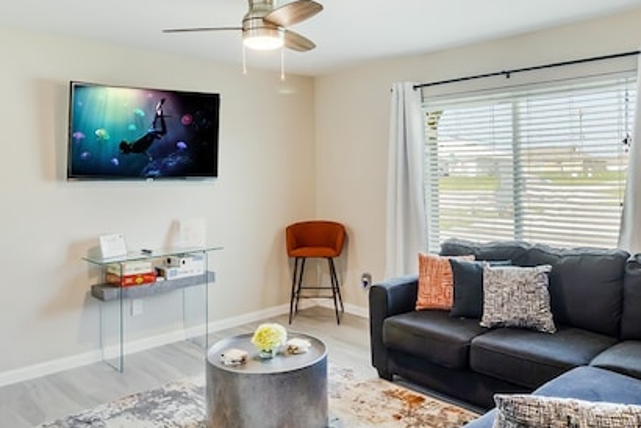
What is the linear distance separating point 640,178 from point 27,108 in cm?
417

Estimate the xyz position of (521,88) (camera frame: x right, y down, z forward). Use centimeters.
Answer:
(153, -96, 395)

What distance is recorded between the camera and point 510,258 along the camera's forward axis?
3552 millimetres

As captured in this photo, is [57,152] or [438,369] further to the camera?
[57,152]

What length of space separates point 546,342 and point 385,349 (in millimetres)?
1067

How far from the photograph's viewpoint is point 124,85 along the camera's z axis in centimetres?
419

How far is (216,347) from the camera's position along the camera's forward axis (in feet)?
9.83

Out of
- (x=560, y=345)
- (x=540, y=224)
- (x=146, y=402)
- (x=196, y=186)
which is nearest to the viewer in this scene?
(x=560, y=345)

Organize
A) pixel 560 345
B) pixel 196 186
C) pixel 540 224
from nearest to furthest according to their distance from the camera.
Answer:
pixel 560 345 → pixel 540 224 → pixel 196 186

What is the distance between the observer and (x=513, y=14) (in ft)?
11.2

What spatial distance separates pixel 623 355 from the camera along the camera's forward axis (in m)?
2.65

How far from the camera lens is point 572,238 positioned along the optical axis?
3772 millimetres

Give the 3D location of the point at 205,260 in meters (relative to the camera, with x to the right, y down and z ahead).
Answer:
(-0.99, 0.39, 4.58)

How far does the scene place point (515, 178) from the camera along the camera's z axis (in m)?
4.08

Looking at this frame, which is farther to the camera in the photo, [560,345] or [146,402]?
[146,402]

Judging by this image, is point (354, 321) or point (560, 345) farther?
point (354, 321)

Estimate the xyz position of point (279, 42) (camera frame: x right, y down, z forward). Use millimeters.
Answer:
(-237, -984, 2969)

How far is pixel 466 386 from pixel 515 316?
0.50m

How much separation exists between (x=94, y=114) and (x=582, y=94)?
355 cm

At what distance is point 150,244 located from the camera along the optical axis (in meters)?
4.42

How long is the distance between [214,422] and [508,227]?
8.69ft

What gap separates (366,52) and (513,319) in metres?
2.53

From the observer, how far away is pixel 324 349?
2.94 meters
